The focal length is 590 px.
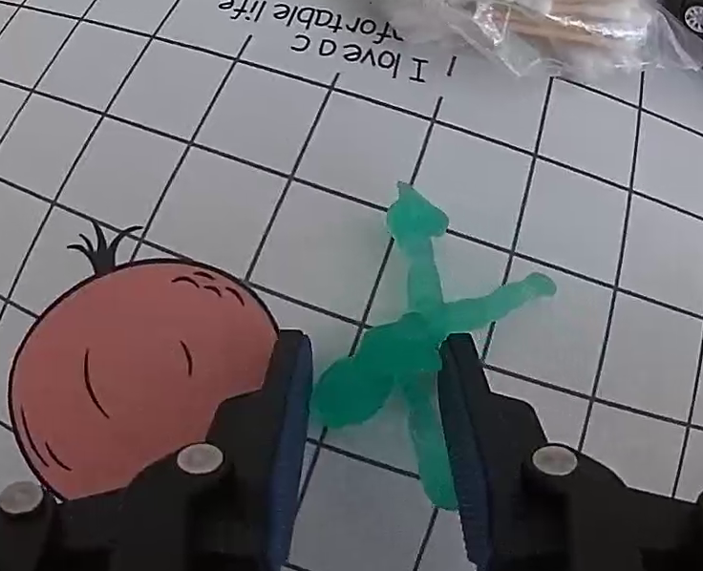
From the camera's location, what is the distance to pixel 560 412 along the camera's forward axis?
13.2 cm

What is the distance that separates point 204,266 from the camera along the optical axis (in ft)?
0.459

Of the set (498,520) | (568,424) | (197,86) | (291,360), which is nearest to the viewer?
(498,520)

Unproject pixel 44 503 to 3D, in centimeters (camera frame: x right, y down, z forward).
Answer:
(-4.3, 3.2, 7.2)

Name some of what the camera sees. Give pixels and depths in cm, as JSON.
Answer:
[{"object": "tablecloth", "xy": [143, 119], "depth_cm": 15.0}]

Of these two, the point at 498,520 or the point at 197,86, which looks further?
the point at 197,86

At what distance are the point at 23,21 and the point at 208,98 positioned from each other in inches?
3.16

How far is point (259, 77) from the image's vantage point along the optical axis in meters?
0.155

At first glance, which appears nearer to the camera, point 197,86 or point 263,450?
point 263,450

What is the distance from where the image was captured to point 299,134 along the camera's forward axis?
0.493 feet

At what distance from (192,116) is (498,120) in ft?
0.275

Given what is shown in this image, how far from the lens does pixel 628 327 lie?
137 millimetres

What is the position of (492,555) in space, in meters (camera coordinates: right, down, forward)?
(0.018, 0.036, 0.070)

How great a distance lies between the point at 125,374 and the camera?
13.2 cm

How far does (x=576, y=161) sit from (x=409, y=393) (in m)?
0.077

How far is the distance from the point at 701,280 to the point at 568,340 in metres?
0.045

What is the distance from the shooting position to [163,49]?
0.157 metres

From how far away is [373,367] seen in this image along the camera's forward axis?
13.0 cm
